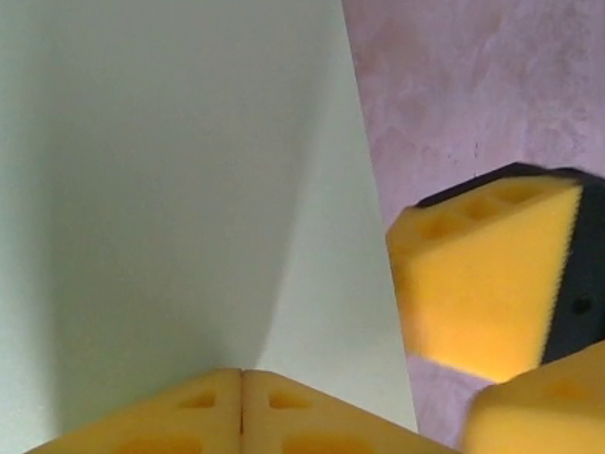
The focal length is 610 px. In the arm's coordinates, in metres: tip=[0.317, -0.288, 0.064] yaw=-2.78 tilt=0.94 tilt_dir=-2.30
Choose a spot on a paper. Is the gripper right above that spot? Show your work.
Paper: pixel (88, 129)
Spot straight below the gripper: (61, 336)
Gap right in the picture ≈ -0.020 m, ignoring height (the point only appears right of the landing spot because of the viewpoint)
Gap up in the picture ≈ 0.042 m
Picture right, in the arm's axes = (cos(yaw), sin(yaw)) = (cos(-2.78), sin(-2.78)) = (-0.935, -0.354)
Picture up, in the arm's axes = (-sin(yaw), cos(yaw)) = (0.354, -0.935)
Move = gap right × picture right + gap up × picture up = -0.020 × (-0.935, -0.354) + 0.042 × (0.354, -0.935) = (0.034, -0.032) m
Goal = tip + move = (0.317, -0.288) + (0.034, -0.032) = (0.351, -0.320) m
Length of the move = √(0.034² + (-0.032)²) = 0.047 m
Lined up (within 0.02 m)? 0.047 ≥ 0.02, so no
